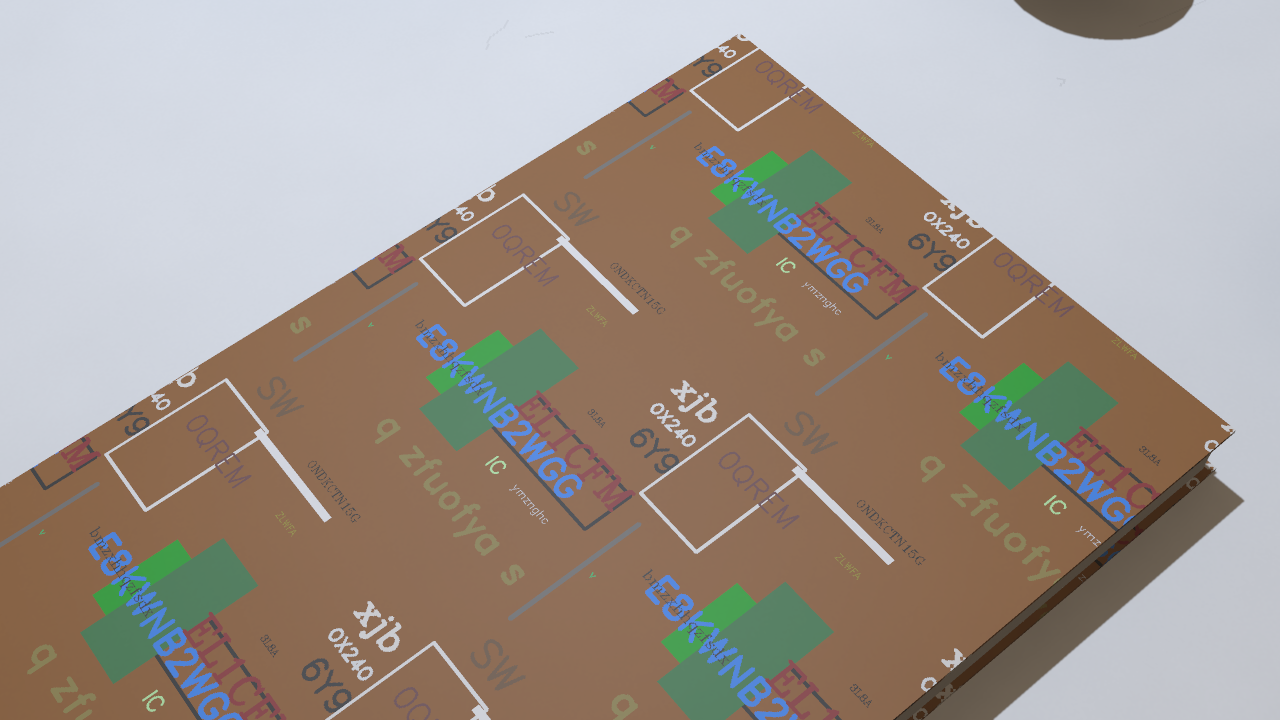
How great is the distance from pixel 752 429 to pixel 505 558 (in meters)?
0.052

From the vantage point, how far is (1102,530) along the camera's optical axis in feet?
0.881

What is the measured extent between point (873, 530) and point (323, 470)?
0.101 metres

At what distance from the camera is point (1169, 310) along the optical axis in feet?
1.025

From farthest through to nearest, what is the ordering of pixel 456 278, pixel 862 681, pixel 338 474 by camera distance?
1. pixel 456 278
2. pixel 338 474
3. pixel 862 681

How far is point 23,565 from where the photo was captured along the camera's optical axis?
0.274 meters

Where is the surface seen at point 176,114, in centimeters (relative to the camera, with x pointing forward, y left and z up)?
(35.7, 10.8, 5.7)

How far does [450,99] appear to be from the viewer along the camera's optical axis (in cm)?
35.6

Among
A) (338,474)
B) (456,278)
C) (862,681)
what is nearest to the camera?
(862,681)

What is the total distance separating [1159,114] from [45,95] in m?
0.259

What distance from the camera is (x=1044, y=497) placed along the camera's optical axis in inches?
10.74

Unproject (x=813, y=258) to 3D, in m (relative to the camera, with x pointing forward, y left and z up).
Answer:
(0.306, -0.035, 0.020)

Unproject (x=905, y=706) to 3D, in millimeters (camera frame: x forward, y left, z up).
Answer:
(252, -44, -57)

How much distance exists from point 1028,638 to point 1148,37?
0.520ft

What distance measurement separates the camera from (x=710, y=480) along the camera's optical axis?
0.912 feet

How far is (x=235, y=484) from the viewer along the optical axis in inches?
11.10

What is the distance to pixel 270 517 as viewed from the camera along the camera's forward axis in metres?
0.278

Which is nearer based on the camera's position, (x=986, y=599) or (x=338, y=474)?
(x=986, y=599)

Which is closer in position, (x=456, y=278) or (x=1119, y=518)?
(x=1119, y=518)

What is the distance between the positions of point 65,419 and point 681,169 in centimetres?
13.6

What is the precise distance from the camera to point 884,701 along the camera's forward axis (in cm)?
25.2

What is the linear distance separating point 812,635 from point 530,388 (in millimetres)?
72
